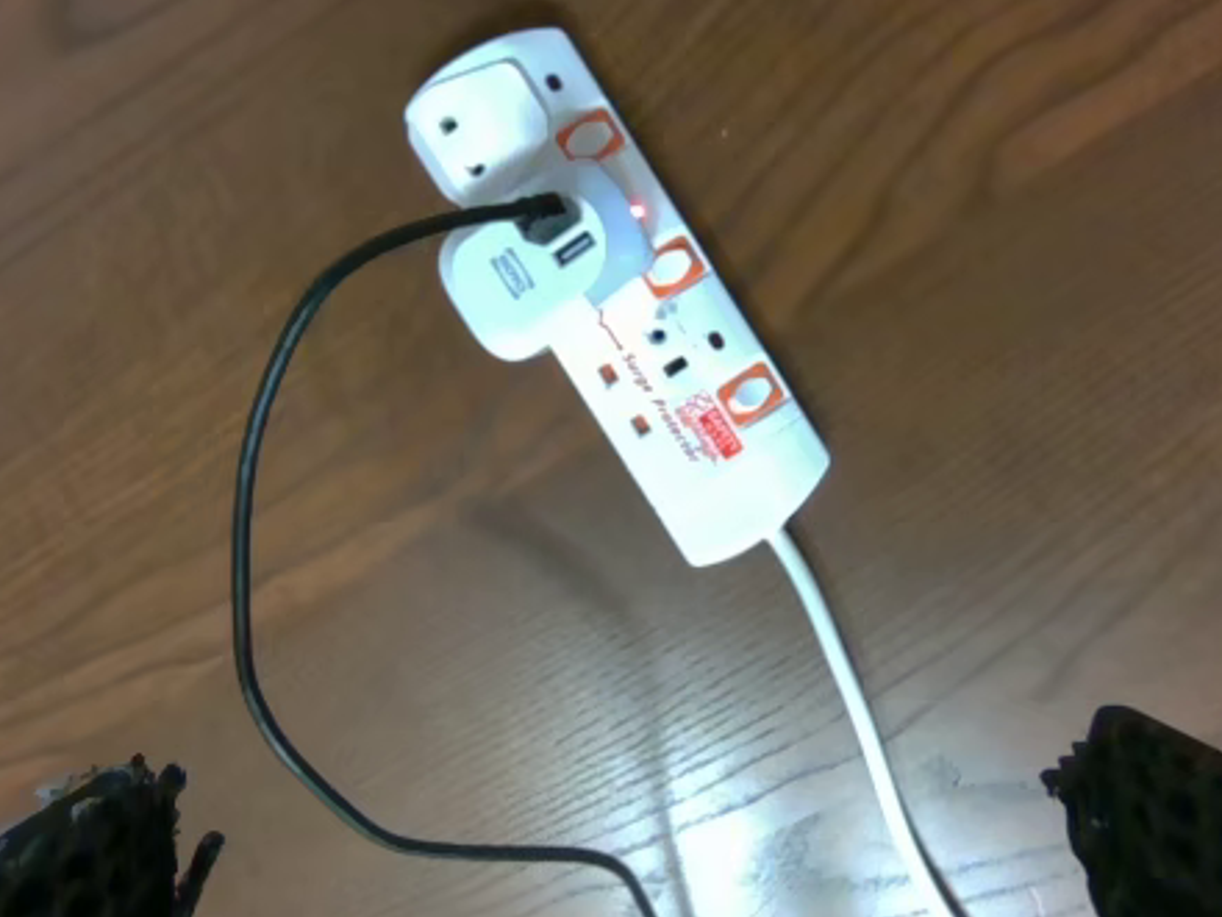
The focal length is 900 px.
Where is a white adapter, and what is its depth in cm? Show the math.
Position in the image: (592, 290)
Opposite edges: (446, 68), (750, 547)
Span in the image = sqrt((750 - 446)^2 + (547 - 68)^2) = 567 px
True span: about 20.6 cm
Depth = focal length * true span / span in the image = 900 * 20.6 / 567 = 32.7 cm
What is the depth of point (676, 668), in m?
0.373
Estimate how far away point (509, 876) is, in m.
0.400
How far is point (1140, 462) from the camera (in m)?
0.335
